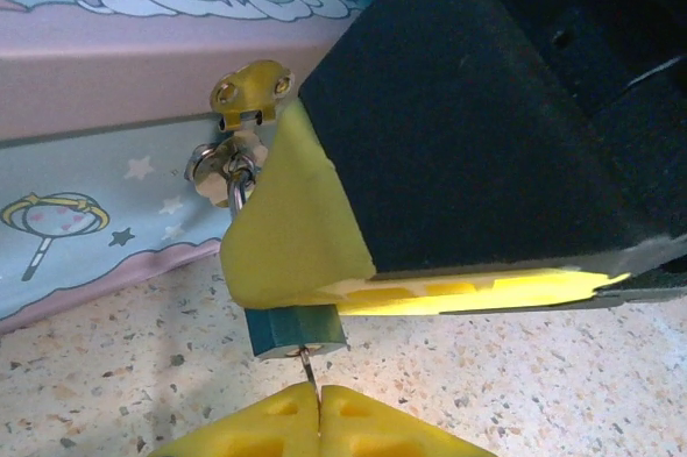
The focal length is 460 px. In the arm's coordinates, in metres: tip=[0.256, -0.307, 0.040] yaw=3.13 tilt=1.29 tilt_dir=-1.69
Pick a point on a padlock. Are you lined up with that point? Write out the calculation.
Padlock: at (297, 329)
Spot straight below the gripper: (320, 412)
Error right in the image ≈ -0.009 m
Error up in the image ≈ 0.012 m
Image right, in the arm's axes = (cos(yaw), sin(yaw)) = (cos(3.13), sin(3.13)) = (-1.000, 0.012)
Image up, in the arm's axes = (-sin(yaw), cos(yaw)) = (-0.012, -1.000)
Move = error right * image right + error up * image up = -0.009 * (-1.000, 0.012) + 0.012 * (-0.012, -1.000) = (0.009, -0.012) m
Target = tip + move = (0.256, -0.307) + (0.009, -0.012) = (0.265, -0.319) m
Distance to move = sqrt(0.009^2 + (-0.012)^2) = 0.015 m
Lined up (within 0.02 m)? 0.015 < 0.02, so yes
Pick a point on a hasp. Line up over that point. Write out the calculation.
Hasp: at (250, 87)
Spot straight below the gripper: (320, 412)
Error right in the image ≈ -0.031 m
Error up in the image ≈ 0.050 m
Image right, in the arm's axes = (cos(yaw), sin(yaw)) = (cos(3.13), sin(3.13)) = (-1.000, 0.012)
Image up, in the arm's axes = (-sin(yaw), cos(yaw)) = (-0.012, -1.000)
Move = error right * image right + error up * image up = -0.031 * (-1.000, 0.012) + 0.050 * (-0.012, -1.000) = (0.030, -0.050) m
Target = tip + move = (0.256, -0.307) + (0.030, -0.050) = (0.286, -0.357) m
Distance to move = sqrt(0.030^2 + (-0.050)^2) = 0.058 m
Lined up already (within 0.02 m)? 0.058 >= 0.02, so no
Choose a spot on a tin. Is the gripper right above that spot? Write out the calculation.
Tin: at (70, 72)
Spot straight below the gripper: (320, 412)
Error right in the image ≈ -0.056 m
Error up in the image ≈ 0.023 m
Image right, in the arm's axes = (cos(yaw), sin(yaw)) = (cos(3.13), sin(3.13)) = (-1.000, 0.012)
Image up, in the arm's axes = (-sin(yaw), cos(yaw)) = (-0.012, -1.000)
Move = error right * image right + error up * image up = -0.056 * (-1.000, 0.012) + 0.023 * (-0.012, -1.000) = (0.056, -0.024) m
Target = tip + move = (0.256, -0.307) + (0.056, -0.024) = (0.312, -0.331) m
Distance to move = sqrt(0.056^2 + (-0.024)^2) = 0.061 m
Lined up (within 0.02 m)? 0.061 >= 0.02, so no
